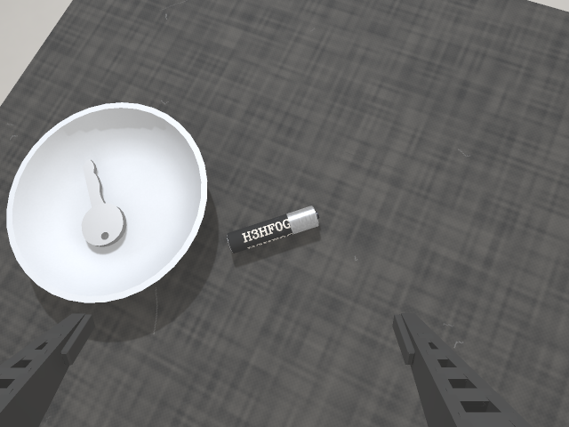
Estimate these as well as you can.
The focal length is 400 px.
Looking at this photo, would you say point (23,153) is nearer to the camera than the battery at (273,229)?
nope
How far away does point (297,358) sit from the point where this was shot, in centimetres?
18.2
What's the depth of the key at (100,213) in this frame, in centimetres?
20.0
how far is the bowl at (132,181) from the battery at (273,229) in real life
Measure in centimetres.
8.2
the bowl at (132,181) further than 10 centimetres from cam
yep
